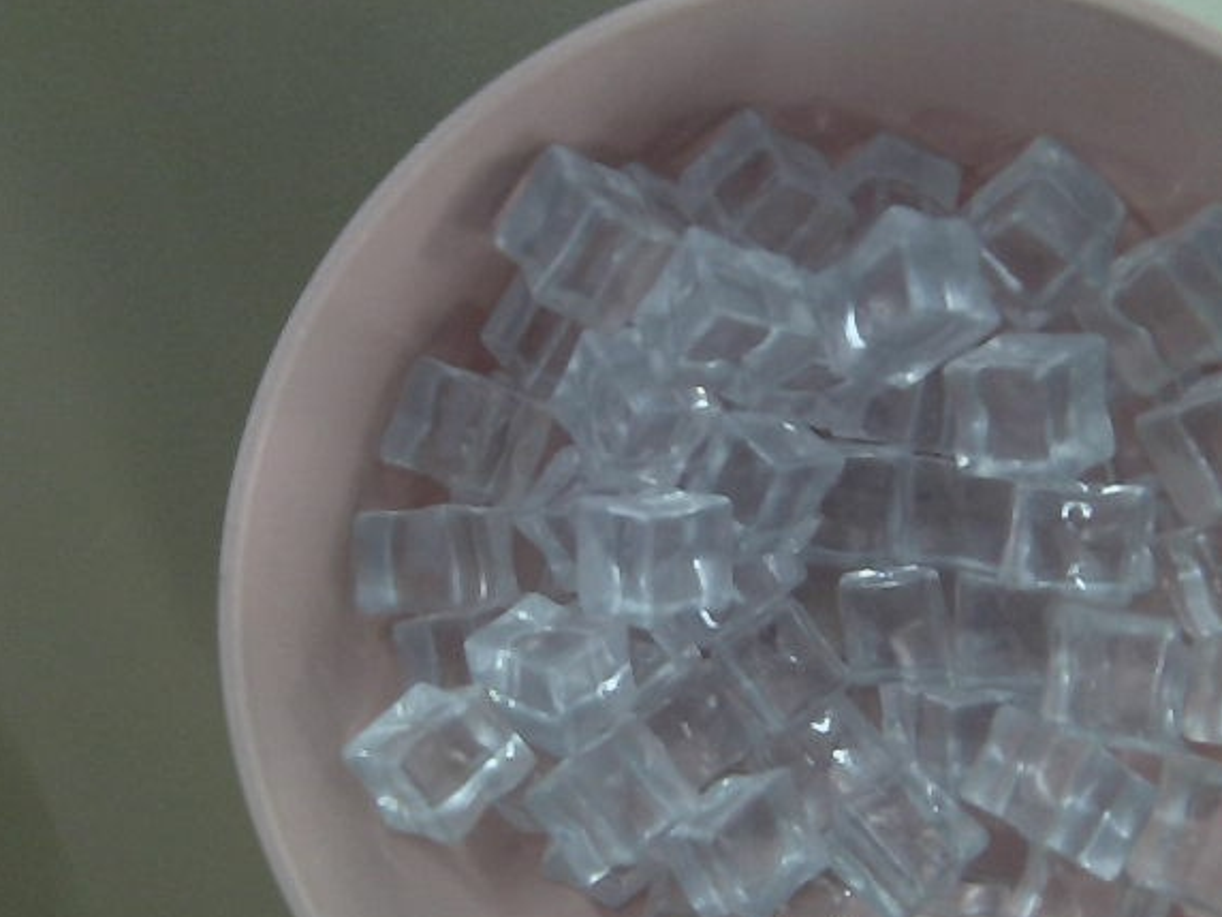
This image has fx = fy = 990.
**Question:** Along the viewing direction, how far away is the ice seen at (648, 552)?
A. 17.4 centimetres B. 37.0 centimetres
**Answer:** A.

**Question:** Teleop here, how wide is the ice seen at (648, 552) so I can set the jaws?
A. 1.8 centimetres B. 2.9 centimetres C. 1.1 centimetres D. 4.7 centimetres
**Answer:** B.

